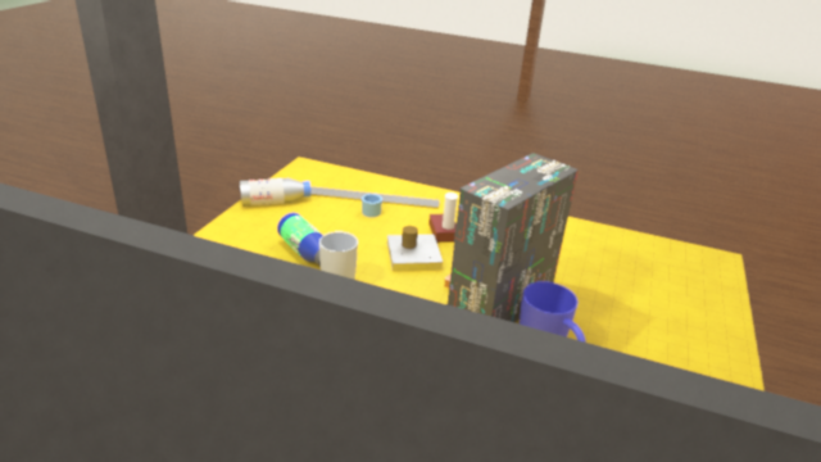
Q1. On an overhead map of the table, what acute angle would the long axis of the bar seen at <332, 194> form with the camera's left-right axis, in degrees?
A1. 6°

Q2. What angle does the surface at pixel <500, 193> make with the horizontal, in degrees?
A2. 0°

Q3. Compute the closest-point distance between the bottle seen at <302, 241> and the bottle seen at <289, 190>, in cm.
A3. 10.2 cm

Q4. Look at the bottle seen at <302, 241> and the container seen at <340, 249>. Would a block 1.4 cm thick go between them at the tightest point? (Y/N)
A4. N

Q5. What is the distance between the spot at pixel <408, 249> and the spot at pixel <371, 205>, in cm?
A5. 14.7 cm

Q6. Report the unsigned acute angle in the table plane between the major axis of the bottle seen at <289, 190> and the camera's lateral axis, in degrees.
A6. 16°

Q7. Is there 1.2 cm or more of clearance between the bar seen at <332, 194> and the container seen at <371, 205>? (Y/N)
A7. Y

